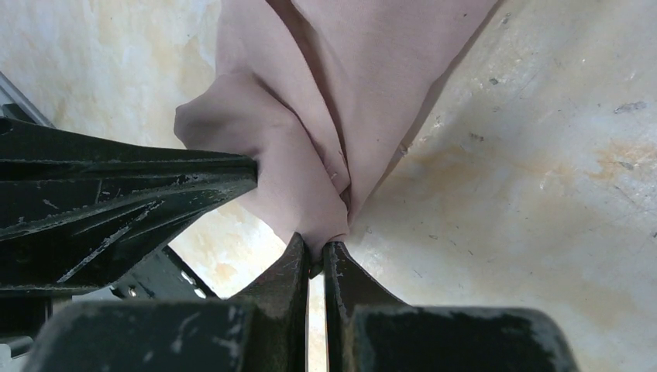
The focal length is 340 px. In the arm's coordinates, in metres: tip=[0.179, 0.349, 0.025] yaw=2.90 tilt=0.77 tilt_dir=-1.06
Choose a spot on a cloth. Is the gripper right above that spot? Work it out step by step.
Cloth: pixel (331, 65)
Spot straight below the gripper: (334, 224)
Offset right in the image ≈ 0.003 m
Offset up in the image ≈ 0.071 m
Image right, in the arm's axes = (cos(yaw), sin(yaw)) = (cos(2.90), sin(2.90)) = (-0.971, 0.239)
Image up, in the arm's axes = (-sin(yaw), cos(yaw)) = (-0.239, -0.971)
Move = offset right × image right + offset up × image up = 0.003 × (-0.971, 0.239) + 0.071 × (-0.239, -0.971) = (-0.020, -0.068) m
Goal = tip + move = (0.179, 0.349) + (-0.020, -0.068) = (0.159, 0.281) m
Length of the move = √((-0.020)² + (-0.068)²) = 0.071 m
Lined up (within 0.02 m)? 0.071 ≥ 0.02, so no
